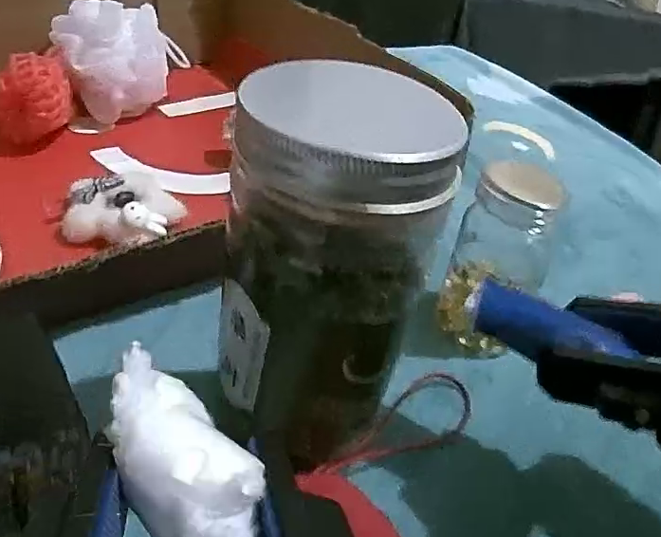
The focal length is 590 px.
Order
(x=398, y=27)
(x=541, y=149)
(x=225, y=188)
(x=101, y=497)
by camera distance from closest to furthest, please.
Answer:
(x=101, y=497)
(x=225, y=188)
(x=541, y=149)
(x=398, y=27)

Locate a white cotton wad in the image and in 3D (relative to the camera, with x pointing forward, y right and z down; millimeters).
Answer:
(190, 470), at (94, -23, 34)

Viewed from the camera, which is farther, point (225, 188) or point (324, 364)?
point (225, 188)

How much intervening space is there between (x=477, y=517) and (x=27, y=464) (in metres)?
0.154

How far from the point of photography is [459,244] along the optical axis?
0.840 feet

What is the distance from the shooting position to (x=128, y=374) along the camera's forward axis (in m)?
0.109

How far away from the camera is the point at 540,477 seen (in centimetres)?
21.4

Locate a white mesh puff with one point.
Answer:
(114, 57)

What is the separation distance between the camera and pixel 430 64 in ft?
1.911

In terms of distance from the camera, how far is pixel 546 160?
0.445m

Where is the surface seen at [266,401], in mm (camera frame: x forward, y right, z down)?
(164, -18, 38)

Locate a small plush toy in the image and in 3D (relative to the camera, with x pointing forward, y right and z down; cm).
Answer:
[119, 209], at (26.5, -10.0, -2.9)

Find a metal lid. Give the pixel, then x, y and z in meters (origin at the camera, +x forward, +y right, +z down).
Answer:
(350, 115), at (0.130, 0.005, -0.034)

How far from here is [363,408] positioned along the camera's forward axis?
173 mm

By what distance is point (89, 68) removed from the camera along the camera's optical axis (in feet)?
1.080

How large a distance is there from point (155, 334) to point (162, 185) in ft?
0.360

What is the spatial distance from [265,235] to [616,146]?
0.486 m

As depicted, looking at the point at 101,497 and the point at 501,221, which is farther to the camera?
the point at 501,221

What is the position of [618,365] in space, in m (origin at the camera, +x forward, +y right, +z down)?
(0.155, 0.086, 0.026)

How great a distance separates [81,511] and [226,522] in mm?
24

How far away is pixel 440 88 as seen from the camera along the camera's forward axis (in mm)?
319

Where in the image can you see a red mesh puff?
[30, 95]
